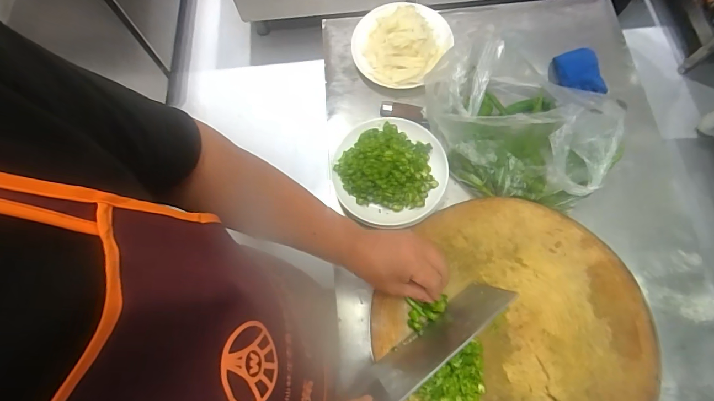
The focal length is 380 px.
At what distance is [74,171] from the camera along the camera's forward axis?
9.02 inches

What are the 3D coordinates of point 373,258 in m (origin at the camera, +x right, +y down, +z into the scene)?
(0.020, 0.071, 0.459)

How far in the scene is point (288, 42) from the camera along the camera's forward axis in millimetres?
1797

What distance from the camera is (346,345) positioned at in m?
0.585

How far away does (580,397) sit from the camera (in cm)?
47.0

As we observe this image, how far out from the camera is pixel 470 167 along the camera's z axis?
0.620 meters

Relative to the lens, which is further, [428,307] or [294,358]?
[428,307]

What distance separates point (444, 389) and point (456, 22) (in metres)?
0.688

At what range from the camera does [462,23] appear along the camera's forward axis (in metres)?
0.778

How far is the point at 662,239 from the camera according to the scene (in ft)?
2.016

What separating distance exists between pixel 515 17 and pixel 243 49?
5.096 ft

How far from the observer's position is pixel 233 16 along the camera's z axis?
1.980 metres

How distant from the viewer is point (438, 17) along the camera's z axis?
74.4cm

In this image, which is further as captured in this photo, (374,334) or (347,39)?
(347,39)

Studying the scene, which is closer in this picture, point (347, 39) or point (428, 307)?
point (428, 307)

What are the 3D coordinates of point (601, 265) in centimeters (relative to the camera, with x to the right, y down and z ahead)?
(33.9, 9.1, 52.1)

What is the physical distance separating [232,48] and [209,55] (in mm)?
144

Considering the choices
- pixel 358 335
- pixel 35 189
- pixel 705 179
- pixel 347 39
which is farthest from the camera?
pixel 705 179

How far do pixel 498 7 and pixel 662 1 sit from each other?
1.505 m

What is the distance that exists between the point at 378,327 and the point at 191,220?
0.298m

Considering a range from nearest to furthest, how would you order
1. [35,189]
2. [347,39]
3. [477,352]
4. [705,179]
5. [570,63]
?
[35,189], [477,352], [570,63], [347,39], [705,179]

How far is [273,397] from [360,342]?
0.269 m

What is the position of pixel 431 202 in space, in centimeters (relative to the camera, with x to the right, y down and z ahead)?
(12.3, 0.4, 62.2)
